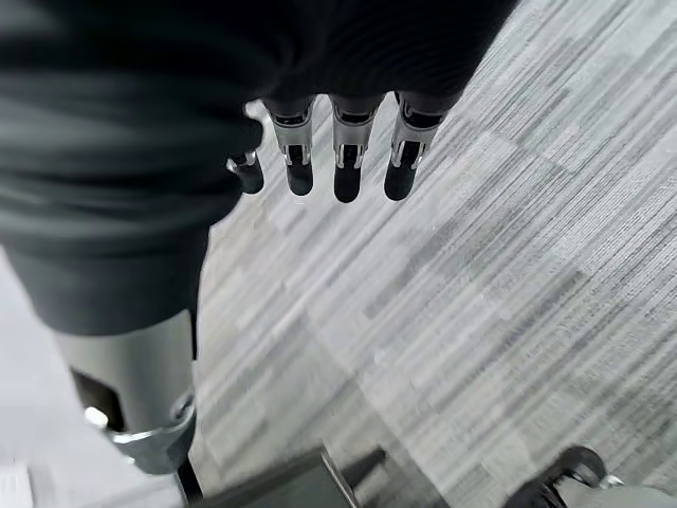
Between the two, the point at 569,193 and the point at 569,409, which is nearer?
the point at 569,409

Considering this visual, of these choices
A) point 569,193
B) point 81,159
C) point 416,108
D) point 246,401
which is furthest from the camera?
point 246,401

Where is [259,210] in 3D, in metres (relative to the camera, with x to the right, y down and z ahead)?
(-0.173, -0.165, 0.924)

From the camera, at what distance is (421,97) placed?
0.09m

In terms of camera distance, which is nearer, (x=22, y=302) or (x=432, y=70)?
(x=432, y=70)

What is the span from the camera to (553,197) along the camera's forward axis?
0.59m

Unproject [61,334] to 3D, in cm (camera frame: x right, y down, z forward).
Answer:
(-5.6, 1.4, 7.3)

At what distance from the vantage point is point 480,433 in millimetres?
564

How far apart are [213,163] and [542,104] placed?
2.551 ft

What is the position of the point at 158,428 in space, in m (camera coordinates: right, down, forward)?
(-0.045, 0.043, 0.092)

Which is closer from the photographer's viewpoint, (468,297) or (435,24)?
(435,24)

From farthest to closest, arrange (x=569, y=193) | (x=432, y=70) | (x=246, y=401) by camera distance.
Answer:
1. (x=246, y=401)
2. (x=569, y=193)
3. (x=432, y=70)

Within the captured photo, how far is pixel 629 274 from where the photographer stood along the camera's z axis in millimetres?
517

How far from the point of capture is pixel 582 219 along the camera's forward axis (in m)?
0.56

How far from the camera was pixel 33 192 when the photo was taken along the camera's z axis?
0.190 ft

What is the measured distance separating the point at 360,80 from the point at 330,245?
2.334 ft

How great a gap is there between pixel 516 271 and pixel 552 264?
54 millimetres

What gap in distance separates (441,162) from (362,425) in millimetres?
562

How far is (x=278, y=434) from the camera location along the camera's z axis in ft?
2.45

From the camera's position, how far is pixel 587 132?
0.59m

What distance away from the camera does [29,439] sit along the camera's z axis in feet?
2.05

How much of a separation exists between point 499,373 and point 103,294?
632 millimetres

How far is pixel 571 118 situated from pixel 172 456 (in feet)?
2.56
